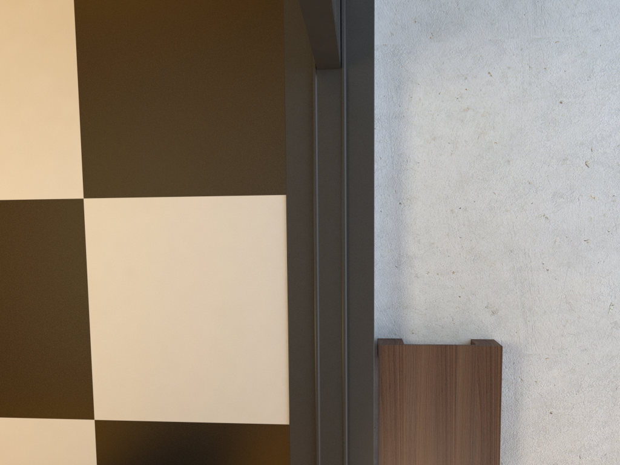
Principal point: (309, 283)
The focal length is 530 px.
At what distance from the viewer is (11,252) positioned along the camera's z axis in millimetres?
1591

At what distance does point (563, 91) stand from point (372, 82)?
57 cm

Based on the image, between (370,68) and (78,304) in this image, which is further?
(78,304)

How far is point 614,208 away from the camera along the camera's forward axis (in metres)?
1.54

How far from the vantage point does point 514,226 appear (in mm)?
1575

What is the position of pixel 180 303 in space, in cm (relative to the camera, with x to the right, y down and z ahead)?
(-38, 6, 156)

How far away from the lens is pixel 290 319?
60.0 inches

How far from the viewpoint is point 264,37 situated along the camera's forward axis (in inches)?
57.6

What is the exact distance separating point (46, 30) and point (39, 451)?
1246mm

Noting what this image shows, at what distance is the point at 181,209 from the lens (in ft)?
5.02

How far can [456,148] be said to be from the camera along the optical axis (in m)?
1.57

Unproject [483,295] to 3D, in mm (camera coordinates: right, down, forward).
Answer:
(520, 36, 1603)

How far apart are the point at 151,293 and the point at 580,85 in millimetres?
1369

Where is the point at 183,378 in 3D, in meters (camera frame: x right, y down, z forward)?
(-0.37, 0.28, 1.58)

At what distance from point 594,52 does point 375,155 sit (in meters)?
0.67

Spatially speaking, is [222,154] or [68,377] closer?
[222,154]

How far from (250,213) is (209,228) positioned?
4.9 inches

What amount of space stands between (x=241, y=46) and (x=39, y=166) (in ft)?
2.24

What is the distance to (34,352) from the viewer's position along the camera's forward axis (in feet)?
5.29

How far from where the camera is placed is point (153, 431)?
160 cm

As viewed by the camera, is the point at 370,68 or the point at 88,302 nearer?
the point at 370,68
